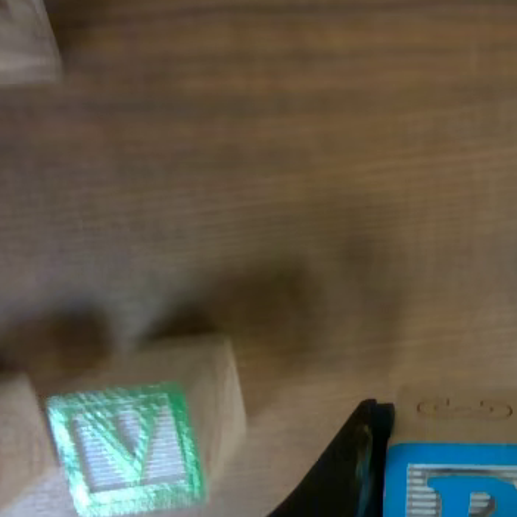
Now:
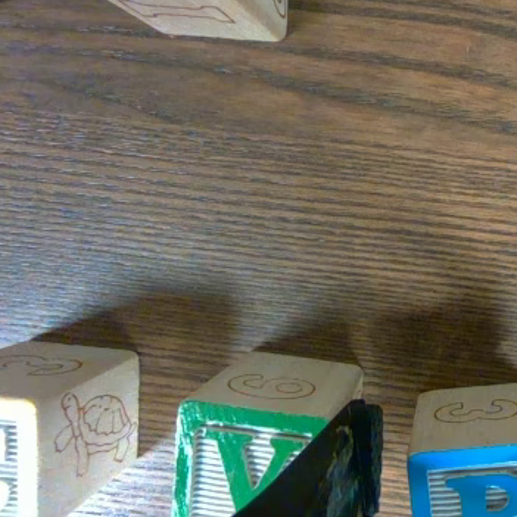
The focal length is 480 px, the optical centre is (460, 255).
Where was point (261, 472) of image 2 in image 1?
[136, 436]
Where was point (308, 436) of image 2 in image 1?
[164, 397]
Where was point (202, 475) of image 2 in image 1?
[86, 450]
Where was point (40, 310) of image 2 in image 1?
out of view
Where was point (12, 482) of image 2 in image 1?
out of view
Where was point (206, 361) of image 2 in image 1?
[90, 362]
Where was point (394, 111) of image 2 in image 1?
[185, 105]
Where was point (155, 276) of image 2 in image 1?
[17, 301]
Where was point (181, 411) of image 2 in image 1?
[50, 405]
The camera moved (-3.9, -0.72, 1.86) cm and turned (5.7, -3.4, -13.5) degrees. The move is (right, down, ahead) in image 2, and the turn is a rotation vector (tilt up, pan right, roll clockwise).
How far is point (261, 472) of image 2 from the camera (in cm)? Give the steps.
Match in image 1: (136, 436)
Lens distortion: small
Without the rotation = (136, 436) rotated by (-5.7, 3.4, 13.5) degrees = (127, 405)
Disparity in x = 127 − 261 = -134 px
Pixels from centre = 127 − 460 = -333 px
Depth = (focal length × move right − pixels from centre × move ahead) ÷ disparity = (480 × (-3.9) − (-333) × 1.86) ÷ (-134) = (-1872 − (-619.38)) ÷ (-134) = -1252.62 ÷ (-134) = 9.3 cm
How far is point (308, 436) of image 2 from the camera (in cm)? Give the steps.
Match in image 1: (164, 397)
Lens distortion: small
Without the rotation = (164, 397) rotated by (-5.7, 3.4, 13.5) degrees = (165, 374)
Disparity in x = 165 − 308 = -143 px
Pixels from centre = 165 − 460 = -295 px
Depth = (focal length × move right − pixels from centre × move ahead) ÷ disparity = (480 × (-3.9) − (-295) × 1.86) ÷ (-143) = (-1872 − (-548.7)) ÷ (-143) = -1323.3 ÷ (-143) = 9.3 cm
